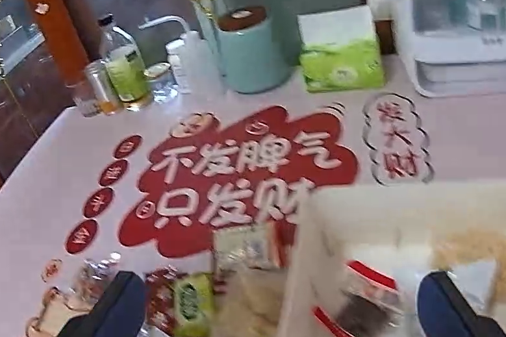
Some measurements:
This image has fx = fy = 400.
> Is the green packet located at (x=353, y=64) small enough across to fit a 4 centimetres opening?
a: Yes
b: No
b
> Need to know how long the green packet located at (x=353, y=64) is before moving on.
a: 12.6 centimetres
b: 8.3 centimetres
a
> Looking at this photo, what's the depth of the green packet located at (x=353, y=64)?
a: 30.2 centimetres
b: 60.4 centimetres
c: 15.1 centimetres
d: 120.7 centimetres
b
